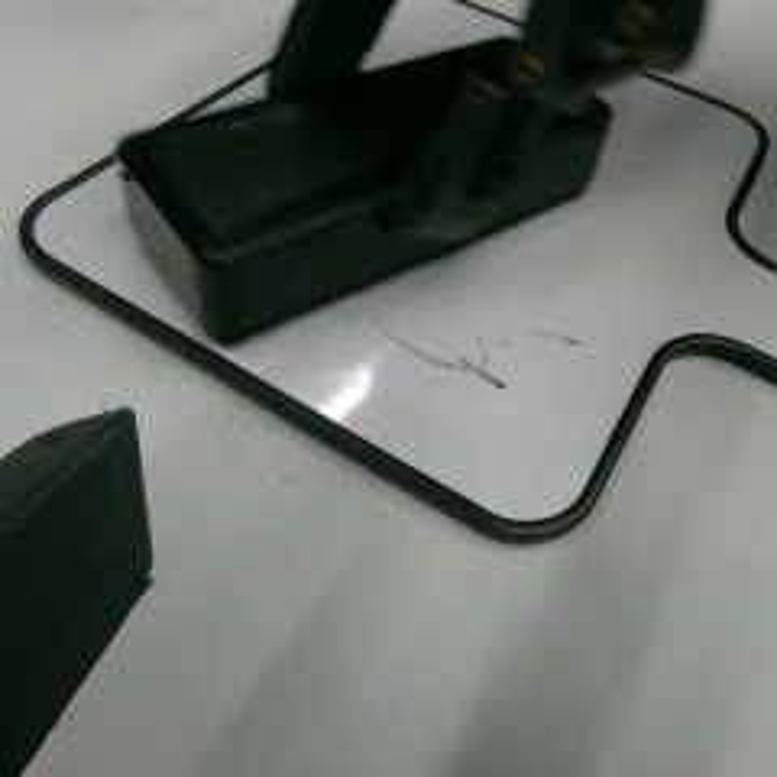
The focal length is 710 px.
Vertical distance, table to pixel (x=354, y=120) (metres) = 0.034
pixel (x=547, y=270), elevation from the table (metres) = 0.000
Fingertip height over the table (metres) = 0.041
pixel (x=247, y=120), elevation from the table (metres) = 0.034
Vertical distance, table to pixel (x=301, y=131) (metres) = 0.034
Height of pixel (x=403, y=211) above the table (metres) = 0.031
